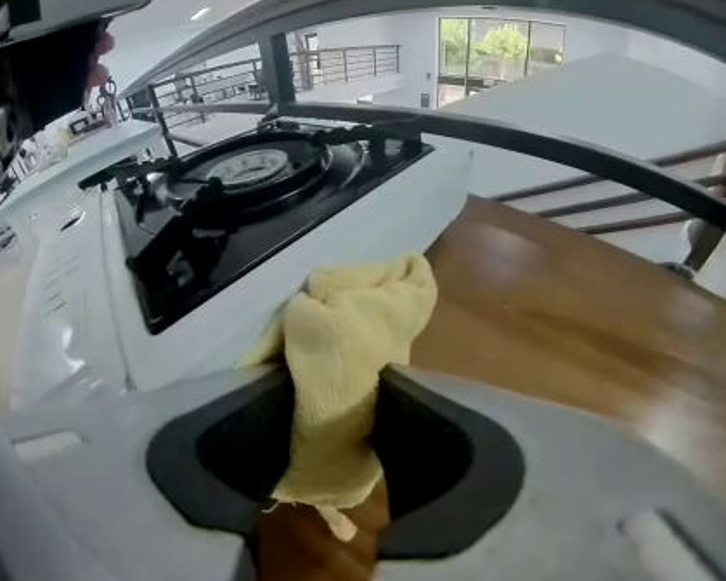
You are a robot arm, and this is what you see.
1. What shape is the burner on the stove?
Round, like a ring
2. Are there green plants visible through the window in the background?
Yes, green foliage can be seen through the window.
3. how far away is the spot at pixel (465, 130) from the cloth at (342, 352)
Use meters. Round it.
Around 0.37 m
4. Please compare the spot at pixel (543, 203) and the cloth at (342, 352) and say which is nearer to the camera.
The cloth at (342, 352)
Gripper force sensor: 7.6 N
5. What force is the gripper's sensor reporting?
7.6 N
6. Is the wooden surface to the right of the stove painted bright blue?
No, the wooden surface is brown.
